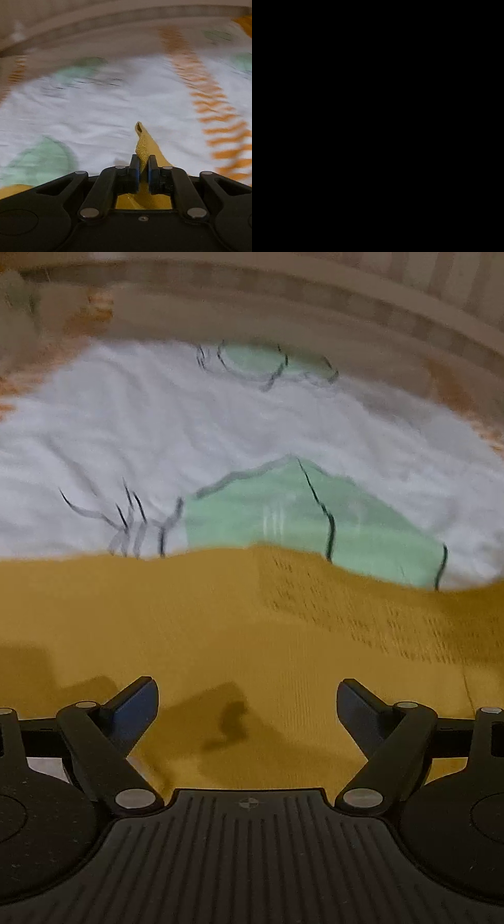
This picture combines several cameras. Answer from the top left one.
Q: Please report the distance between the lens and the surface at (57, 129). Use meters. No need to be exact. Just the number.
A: 0.45
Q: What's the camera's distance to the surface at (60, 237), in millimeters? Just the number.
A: 45
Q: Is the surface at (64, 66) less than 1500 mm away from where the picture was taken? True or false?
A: True.
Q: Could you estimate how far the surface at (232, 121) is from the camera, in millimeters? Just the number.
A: 328
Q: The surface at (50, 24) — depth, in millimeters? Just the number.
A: 843
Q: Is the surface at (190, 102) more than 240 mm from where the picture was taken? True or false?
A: True.
